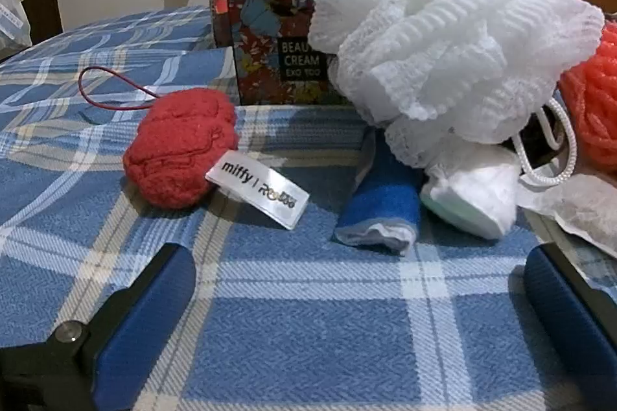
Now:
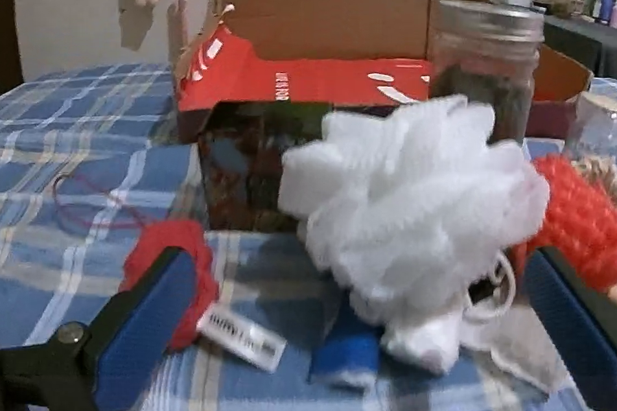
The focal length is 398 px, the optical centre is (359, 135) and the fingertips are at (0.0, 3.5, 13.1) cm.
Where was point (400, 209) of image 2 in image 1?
[439, 13]
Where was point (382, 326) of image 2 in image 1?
[423, 171]
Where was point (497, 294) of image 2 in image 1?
[556, 162]
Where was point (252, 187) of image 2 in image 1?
[285, 53]
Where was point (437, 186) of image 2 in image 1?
out of view
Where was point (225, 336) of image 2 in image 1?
[237, 183]
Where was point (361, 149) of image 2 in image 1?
out of view
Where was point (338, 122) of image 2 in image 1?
out of view
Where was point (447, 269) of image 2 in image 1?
[497, 82]
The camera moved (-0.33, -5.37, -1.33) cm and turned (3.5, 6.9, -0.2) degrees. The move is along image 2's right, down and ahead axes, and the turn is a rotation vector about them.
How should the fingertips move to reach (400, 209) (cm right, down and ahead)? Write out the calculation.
Match in image 1: (439, 13)
Lens distortion: small
Corrected for the turn = (439, 13) rotated by (-3.5, -6.9, 0.2) degrees = (390, 41)
Shift in y = 41 - 209 = -168 px
Pixels from centre = 41 - 135 = -94 px
Depth = (focal length * move down - pixels from centre * move ahead) / shift = (398 * (-5.37) - (-94) * (-1.33)) / (-168) = (-2137.26 - 125.02) / (-168) = -2262.28 / (-168) = 13.5 cm
Right of the camera = (x - centre x) * depth / focal length = (400 - 359) * 13.5 / 398 = 1.4 cm
Down from the camera = (y - centre y) * depth / focal length = (209 - 135) * 13.5 / 398 = 2.5 cm
Offset = (right, down, depth) - fingertips = (1.4, 2.5, 13.5) - (0.0, 3.5, 13.1) = (1.4, -1.0, 0.4) cm
Between the fingers? maybe
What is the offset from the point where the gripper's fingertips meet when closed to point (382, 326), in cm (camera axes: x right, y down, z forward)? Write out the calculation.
Match in image 1: (423, 171)
Lens distortion: too large to triangulate
Depth ~ 14.7 cm
Right of the camera ~ 0.9 cm
Down from the camera ~ 7.7 cm
Offset = (right, down, depth) - fingertips = (0.9, 7.7, 14.7) - (0.0, 3.5, 13.1) = (0.9, 4.2, 1.6) cm
Between the fingers? no
